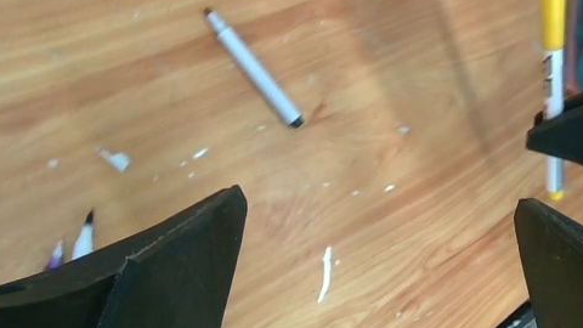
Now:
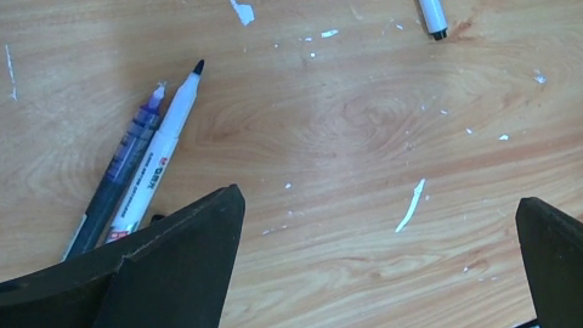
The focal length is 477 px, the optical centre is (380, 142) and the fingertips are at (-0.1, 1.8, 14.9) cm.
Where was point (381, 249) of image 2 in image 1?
[312, 322]
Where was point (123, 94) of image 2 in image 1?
[24, 264]
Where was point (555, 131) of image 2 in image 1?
[436, 167]
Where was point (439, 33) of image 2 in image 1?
[296, 122]
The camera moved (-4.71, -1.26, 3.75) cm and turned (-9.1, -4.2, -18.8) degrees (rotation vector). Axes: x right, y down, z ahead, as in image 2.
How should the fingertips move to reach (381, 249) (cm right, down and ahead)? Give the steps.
Match in image 1: (312, 322)
Lens distortion: small
With the camera's turn undone = (312, 322) rotated by (9.1, 4.2, 18.8) degrees = (309, 216)
Parallax in x = 309 - 381 = -72 px
Pixels from centre = 309 - 380 = -71 px
Depth = (focal length * move right - pixels from centre * move ahead) / parallax = (477 * (-4.71) - (-71) * 3.75) / (-72) = (-2246.67 - (-266.25)) / (-72) = -1980.42 / (-72) = 27.5 cm
Right of the camera = (x - centre x) * depth / focal length = (381 - 380) * 27.5 / 477 = 0.1 cm
Down from the camera = (y - centre y) * depth / focal length = (249 - 142) * 27.5 / 477 = 6.2 cm
From the fingertips = (right, down, depth) - fingertips = (0.1, 6.2, 27.5) - (-0.1, 1.8, 14.9) = (0.2, 4.4, 12.6) cm
If I closed now, would that point be between the fingertips? no
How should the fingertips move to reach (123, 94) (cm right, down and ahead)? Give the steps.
Match in image 1: (24, 264)
Lens distortion: small
With the camera's turn undone = (24, 264) rotated by (9.1, 4.2, 18.8) degrees = (71, 76)
Parallax in x = 71 - 123 = -52 px
Pixels from centre = 71 - 380 = -309 px
Depth = (focal length * move right - pixels from centre * move ahead) / parallax = (477 * (-4.71) - (-309) * 3.75) / (-52) = (-2246.67 - (-1158.75)) / (-52) = -1087.92 / (-52) = 20.9 cm
Right of the camera ≈ -11.4 cm
Down from the camera ≈ -2.2 cm
From the fingertips = (right, down, depth) - fingertips = (-11.4, -2.2, 20.9) - (-0.1, 1.8, 14.9) = (-11.3, -4.0, 6.0) cm
If I closed now, would that point be between the fingertips? no
